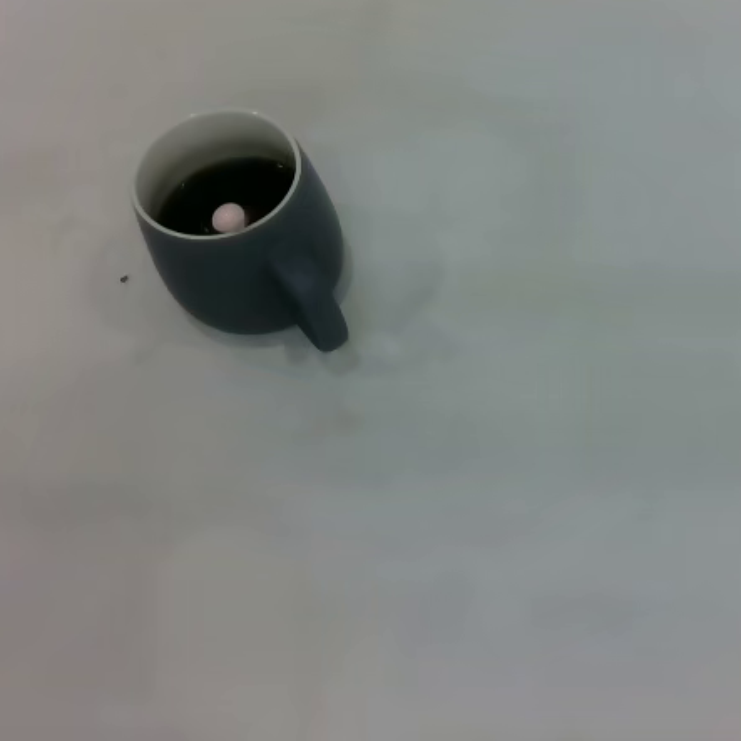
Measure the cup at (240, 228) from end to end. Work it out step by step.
True size ≈ 11.6 cm
Opposite edges: (186, 118), (289, 325)
Size in the image = √((289 − 186)² + (325 − 118)²) = 231 px
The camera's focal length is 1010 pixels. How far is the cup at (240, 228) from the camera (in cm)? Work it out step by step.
Depth = focal length × true size / size in the image = 1010 × 11.6 / 231 = 50.7 cm
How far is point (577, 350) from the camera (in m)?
0.540
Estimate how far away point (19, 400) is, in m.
0.521
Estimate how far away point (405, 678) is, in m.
0.455
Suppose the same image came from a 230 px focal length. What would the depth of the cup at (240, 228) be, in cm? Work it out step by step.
Depth = focal length × true size / size in the image = 230 × 11.6 / 231 = 11.5 cm
